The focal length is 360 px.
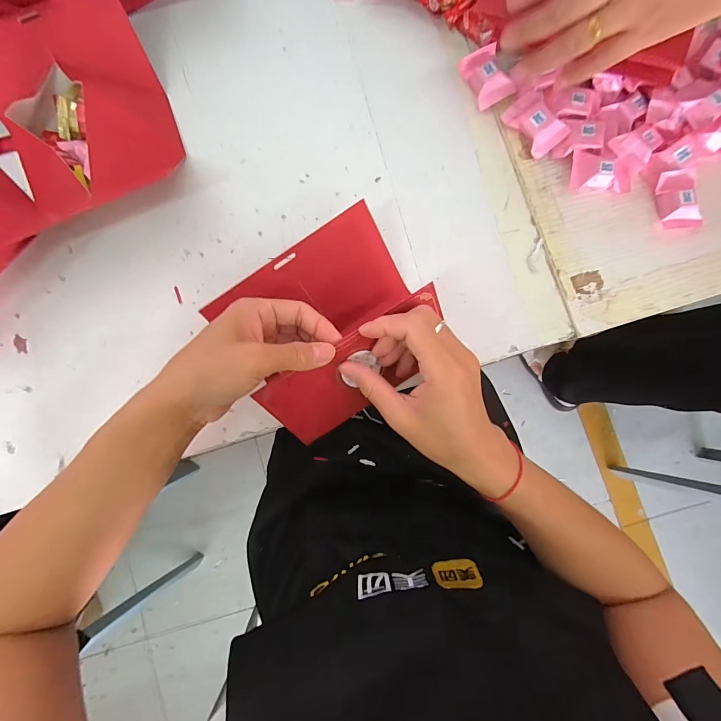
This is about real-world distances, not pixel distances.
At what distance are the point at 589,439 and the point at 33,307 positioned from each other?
1.23 meters

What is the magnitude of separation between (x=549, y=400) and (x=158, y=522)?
123.9cm

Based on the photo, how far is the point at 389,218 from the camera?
13.33 inches

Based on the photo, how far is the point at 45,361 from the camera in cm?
34.9

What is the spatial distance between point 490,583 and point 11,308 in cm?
49.4

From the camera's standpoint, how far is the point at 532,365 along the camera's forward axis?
3.313 feet

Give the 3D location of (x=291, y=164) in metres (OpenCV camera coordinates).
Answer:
(-0.067, -0.190, 0.347)

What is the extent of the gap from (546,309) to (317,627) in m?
0.31

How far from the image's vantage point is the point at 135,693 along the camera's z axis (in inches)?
43.85

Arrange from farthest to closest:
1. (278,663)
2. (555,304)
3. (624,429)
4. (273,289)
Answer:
(624,429) → (555,304) → (273,289) → (278,663)

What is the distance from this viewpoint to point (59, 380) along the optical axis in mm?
346

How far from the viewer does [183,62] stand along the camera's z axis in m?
0.37

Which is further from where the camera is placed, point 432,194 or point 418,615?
point 432,194

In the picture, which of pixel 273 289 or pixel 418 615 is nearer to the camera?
pixel 418 615

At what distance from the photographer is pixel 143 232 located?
347 millimetres

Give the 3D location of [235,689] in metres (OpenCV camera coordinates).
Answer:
(-0.073, 0.193, 0.211)

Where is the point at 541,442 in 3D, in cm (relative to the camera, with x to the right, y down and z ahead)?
(51.5, 23.3, 102.4)

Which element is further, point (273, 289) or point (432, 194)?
point (432, 194)

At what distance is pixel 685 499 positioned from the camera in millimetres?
971

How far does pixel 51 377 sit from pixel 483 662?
426 mm

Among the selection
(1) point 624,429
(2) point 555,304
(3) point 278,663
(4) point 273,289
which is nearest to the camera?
(3) point 278,663

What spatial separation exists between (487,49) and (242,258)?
0.30m

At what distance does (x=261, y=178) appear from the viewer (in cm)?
34.8
